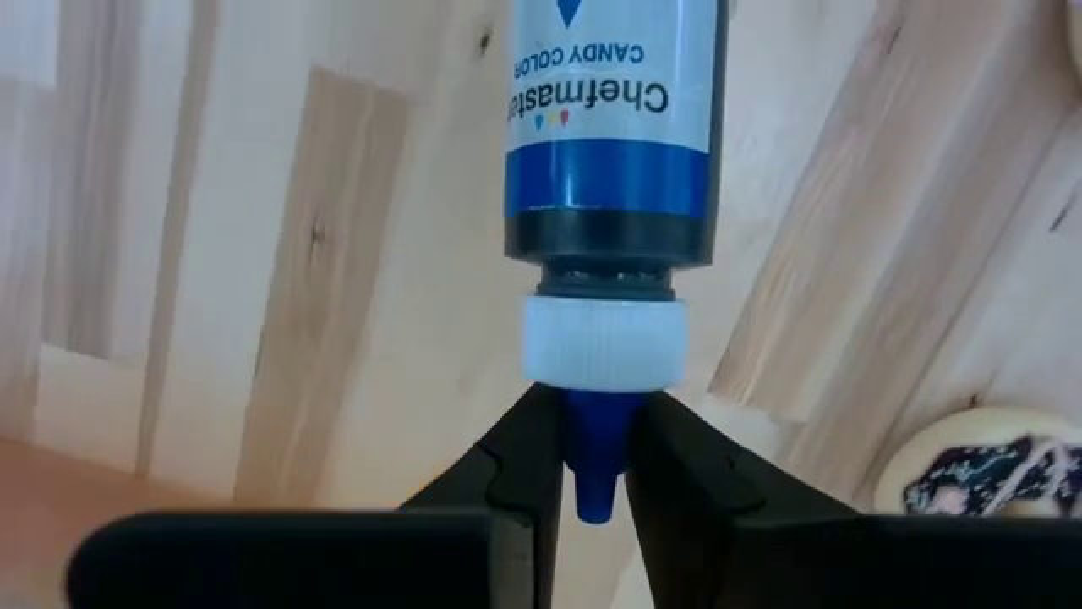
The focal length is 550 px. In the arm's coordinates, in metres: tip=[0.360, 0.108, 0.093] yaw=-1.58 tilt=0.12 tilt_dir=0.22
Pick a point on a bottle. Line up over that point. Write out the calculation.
Bottle: pixel (617, 60)
Spot straight below the gripper: (593, 401)
Gap right in the picture ≈ 0.000 m
Gap up in the picture ≈ 0.060 m
Picture right, in the arm's axes = (cos(yaw), sin(yaw)) = (cos(-1.58), sin(-1.58)) = (-0.009, -1.000)
Picture up, in the arm's axes = (-sin(yaw), cos(yaw)) = (1.000, -0.009)
Move = gap right * picture right + gap up * picture up = 0.000 * (-0.009, -1.000) + 0.060 * (1.000, -0.009) = (0.060, -0.001) m
Target = tip + move = (0.360, 0.108) + (0.060, -0.001) = (0.420, 0.107) m
Distance to move = sqrt(0.060^2 + (-0.001)^2) = 0.060 m
Lined up to begin with (within 0.02 m)? 0.060 >= 0.02, so no
